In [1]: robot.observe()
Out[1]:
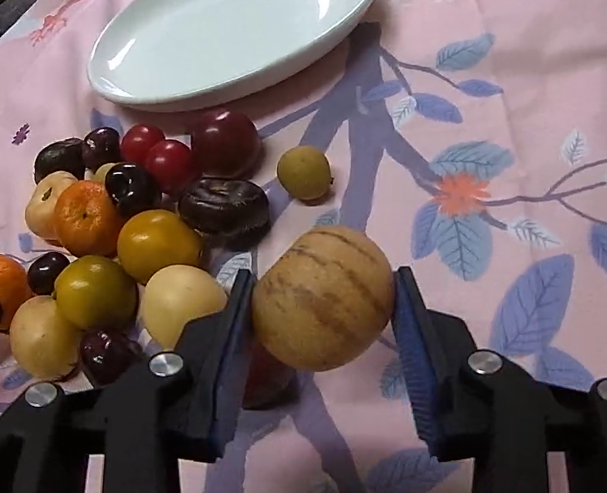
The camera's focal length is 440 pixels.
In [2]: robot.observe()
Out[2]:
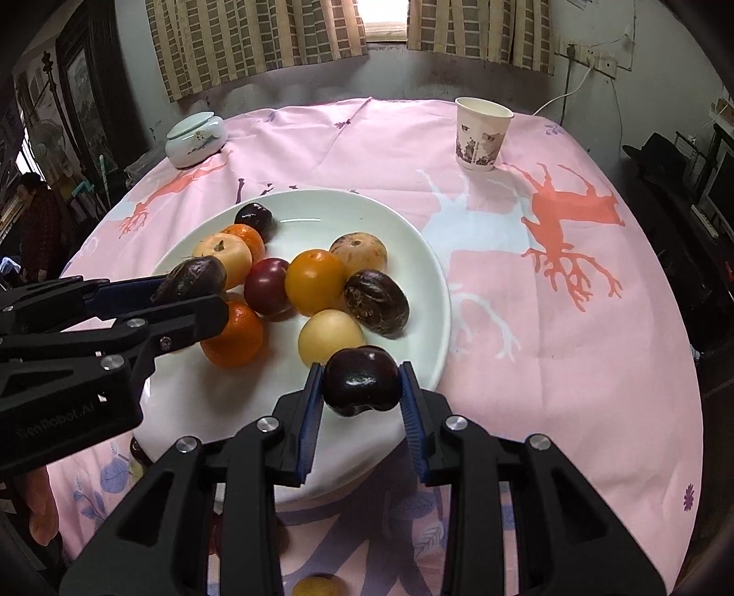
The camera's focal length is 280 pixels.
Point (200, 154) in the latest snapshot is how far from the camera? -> roughly 42.1 cm
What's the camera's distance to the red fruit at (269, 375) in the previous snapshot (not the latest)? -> roughly 15.6 cm
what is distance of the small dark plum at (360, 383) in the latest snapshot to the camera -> roughly 10.3 cm
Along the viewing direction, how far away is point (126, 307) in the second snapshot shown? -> roughly 10.8 cm
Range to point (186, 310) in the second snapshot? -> roughly 10.0 cm
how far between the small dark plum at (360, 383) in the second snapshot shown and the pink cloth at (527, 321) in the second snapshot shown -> roughly 14.3 cm
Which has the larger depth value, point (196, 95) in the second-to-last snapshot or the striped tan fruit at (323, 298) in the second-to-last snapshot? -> point (196, 95) in the second-to-last snapshot
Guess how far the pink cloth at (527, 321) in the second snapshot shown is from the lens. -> roughly 18.0 cm
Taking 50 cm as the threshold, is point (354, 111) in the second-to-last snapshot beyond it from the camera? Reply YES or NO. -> NO
